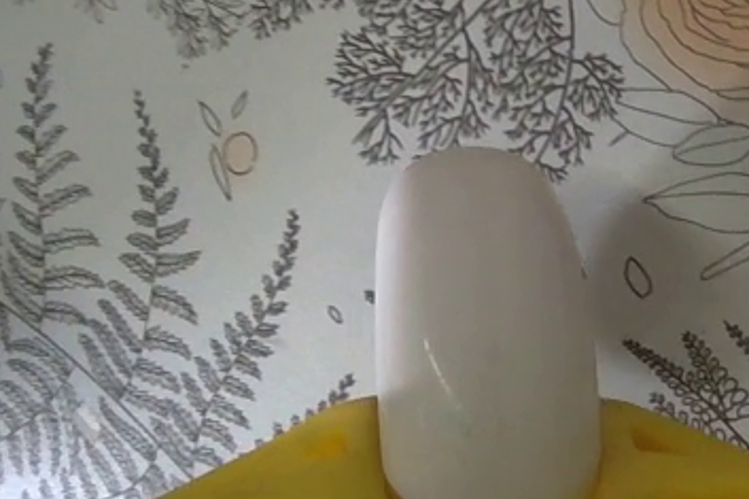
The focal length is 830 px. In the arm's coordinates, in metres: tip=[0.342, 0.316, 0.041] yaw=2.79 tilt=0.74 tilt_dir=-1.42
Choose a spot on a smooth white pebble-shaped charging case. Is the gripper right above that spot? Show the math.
Smooth white pebble-shaped charging case: at (482, 330)
Spot straight below the gripper: (487, 451)
Gap right in the image ~ 0.010 m
Gap up in the image ~ 0.014 m
Image right, in the arm's axes = (cos(yaw), sin(yaw)) = (cos(2.79), sin(2.79)) = (-0.939, 0.344)
Image up, in the arm's axes = (-sin(yaw), cos(yaw)) = (-0.344, -0.939)
Move = gap right * image right + gap up * image up = 0.010 * (-0.939, 0.344) + 0.014 * (-0.344, -0.939) = (-0.014, -0.010) m
New position = tip + move = (0.342, 0.316) + (-0.014, -0.010) = (0.328, 0.306) m
Length of the move = sqrt((-0.014)**2 + (-0.010)**2) = 0.017 m
Lined up (within 0.02 m)? 0.017 < 0.02, so yes
